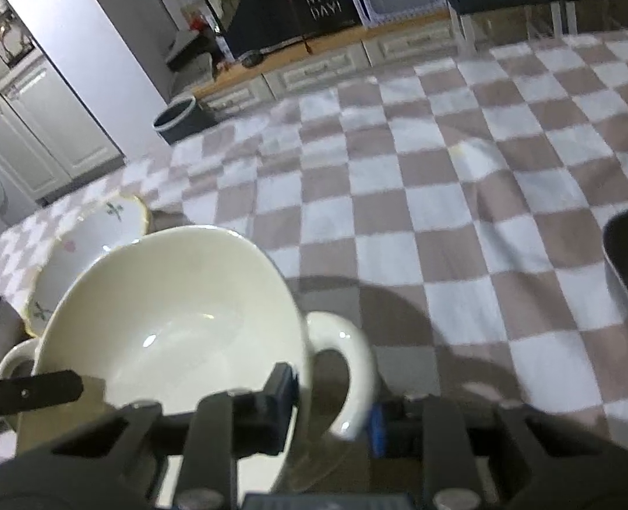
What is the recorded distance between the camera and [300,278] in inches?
10.88

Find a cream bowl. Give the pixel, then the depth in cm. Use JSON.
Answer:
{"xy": [177, 323], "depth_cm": 21.5}

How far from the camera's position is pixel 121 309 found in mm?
215

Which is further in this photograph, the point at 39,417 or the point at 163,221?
the point at 163,221

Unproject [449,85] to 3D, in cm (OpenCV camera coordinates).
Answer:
(11.7, -15.0, 34.6)

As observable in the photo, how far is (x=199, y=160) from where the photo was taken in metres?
0.420

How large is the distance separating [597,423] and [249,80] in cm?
202.8

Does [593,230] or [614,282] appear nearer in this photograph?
[614,282]

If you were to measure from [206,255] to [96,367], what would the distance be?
0.296ft

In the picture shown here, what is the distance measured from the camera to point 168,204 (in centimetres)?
39.5

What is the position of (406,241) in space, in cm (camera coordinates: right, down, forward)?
(5.6, -0.8, 26.2)

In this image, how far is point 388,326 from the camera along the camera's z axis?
23.1 centimetres

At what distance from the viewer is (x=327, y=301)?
10.12 inches

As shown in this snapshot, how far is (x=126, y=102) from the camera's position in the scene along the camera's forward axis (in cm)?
200.2

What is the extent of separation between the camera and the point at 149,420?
0.081 m

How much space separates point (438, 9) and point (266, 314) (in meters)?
1.866

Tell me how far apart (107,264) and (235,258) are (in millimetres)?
77

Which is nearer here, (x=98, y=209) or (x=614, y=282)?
(x=614, y=282)
